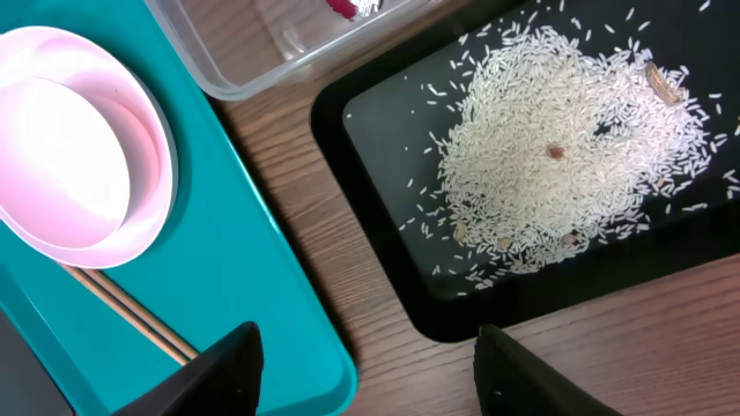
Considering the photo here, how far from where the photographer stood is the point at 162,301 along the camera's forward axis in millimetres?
337

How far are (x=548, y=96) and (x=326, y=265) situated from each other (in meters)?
0.200

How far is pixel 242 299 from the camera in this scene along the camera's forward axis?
0.322 metres

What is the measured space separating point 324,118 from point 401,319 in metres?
0.169

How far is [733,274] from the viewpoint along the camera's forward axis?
25.0 cm

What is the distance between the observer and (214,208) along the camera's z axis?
0.993 feet

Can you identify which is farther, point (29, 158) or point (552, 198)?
point (29, 158)

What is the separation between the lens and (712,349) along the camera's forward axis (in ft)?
0.877

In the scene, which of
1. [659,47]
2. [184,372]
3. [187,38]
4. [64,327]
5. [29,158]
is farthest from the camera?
[64,327]

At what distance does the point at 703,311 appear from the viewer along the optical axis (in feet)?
0.854

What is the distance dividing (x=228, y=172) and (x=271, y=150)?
40mm

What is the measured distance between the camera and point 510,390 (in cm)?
7.3

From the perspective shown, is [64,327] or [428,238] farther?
[64,327]

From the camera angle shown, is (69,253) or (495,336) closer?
(495,336)

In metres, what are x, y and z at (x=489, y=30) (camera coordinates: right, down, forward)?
(0.077, -0.111, 0.234)

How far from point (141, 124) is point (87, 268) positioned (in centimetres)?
13.7

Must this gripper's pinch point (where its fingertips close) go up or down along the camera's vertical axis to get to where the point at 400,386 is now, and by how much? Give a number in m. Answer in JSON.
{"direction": "down", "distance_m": 0.121}

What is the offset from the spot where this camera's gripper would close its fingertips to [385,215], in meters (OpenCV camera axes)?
(0.014, -0.028, 0.184)

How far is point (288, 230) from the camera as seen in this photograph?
0.299 m

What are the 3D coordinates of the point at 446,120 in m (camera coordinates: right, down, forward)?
(0.054, -0.058, 0.254)

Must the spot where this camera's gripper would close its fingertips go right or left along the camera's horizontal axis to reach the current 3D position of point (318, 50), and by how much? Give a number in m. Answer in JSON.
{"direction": "left", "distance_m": 0.021}

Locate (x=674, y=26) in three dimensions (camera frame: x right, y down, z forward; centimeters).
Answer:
(18.0, -10.6, 21.8)

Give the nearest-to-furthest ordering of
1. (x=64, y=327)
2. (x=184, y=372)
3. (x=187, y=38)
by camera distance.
(x=184, y=372), (x=187, y=38), (x=64, y=327)

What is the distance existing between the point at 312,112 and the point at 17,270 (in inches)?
13.85

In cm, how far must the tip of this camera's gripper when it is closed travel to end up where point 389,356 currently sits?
24.1

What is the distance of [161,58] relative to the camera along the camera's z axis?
0.906 ft

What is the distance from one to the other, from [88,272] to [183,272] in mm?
93
